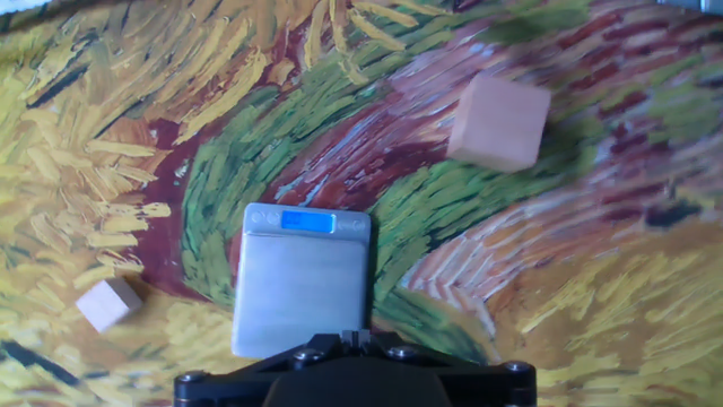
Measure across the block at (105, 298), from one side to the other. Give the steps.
True size ≈ 3.4 cm
Edge pixels: (95, 285), (121, 319)
Size in the image = √((121 − 95)² + (319 − 285)²) = 43 px
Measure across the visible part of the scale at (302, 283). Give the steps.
True size ≈ 10.6 cm
Edge pixels: (238, 278), (366, 290)
Size in the image = √((366 − 238)² + (290 − 278)²) = 129 px
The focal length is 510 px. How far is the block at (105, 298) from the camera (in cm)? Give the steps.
Depth = focal length × true size / size in the image = 510 × 3.4 / 43 = 40.3 cm
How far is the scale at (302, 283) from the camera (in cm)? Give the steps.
Depth = focal length × true size / size in the image = 510 × 10.6 / 129 = 41.9 cm
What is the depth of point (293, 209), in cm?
42.8
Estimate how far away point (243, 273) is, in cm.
42.0
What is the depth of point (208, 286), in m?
0.431
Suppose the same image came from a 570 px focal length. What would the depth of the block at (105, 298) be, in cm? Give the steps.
Depth = focal length × true size / size in the image = 570 × 3.4 / 43 = 45.1 cm
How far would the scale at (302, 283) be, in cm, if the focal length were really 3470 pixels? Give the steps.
Depth = focal length × true size / size in the image = 3470 × 10.6 / 129 = 285.1 cm
